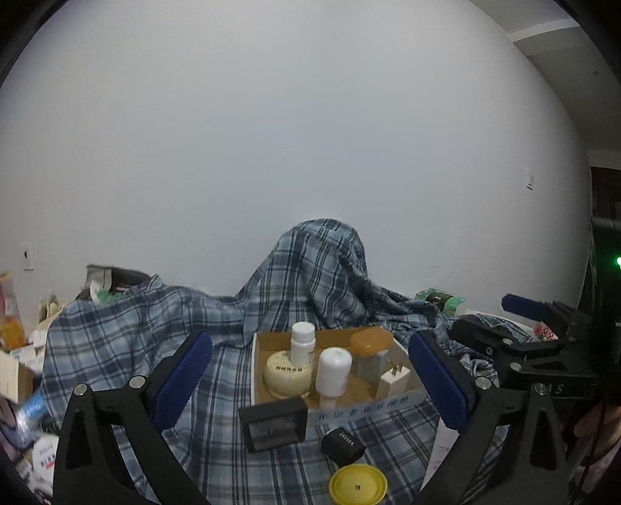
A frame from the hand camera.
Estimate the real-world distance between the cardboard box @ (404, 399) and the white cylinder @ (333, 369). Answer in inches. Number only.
4.6
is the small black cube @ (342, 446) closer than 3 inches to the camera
no
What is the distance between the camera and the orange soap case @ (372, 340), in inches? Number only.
12.6
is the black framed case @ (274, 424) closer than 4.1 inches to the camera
no
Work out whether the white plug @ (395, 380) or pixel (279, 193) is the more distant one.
pixel (279, 193)
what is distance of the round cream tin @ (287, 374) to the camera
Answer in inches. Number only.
11.4
